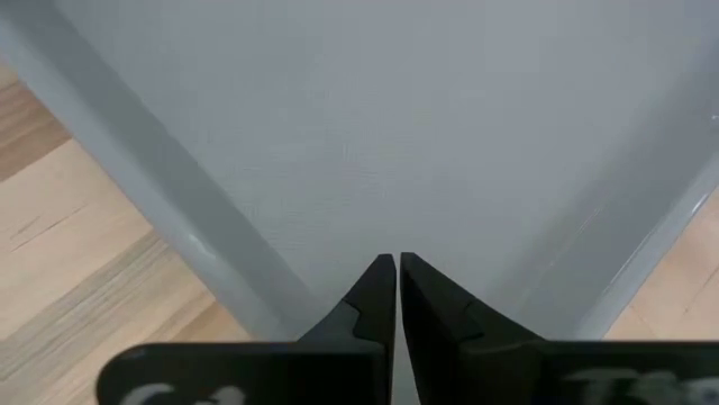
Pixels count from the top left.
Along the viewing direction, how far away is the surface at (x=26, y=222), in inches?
Approx. 4.8 inches

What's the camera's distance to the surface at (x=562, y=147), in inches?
Approx. 6.5 inches

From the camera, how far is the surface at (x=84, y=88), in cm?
Approx. 13.0 centimetres

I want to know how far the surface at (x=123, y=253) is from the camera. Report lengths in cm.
Approx. 12.6 centimetres

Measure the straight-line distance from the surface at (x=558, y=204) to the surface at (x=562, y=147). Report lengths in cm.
Approx. 2.7 centimetres

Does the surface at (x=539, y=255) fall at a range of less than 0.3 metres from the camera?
Yes

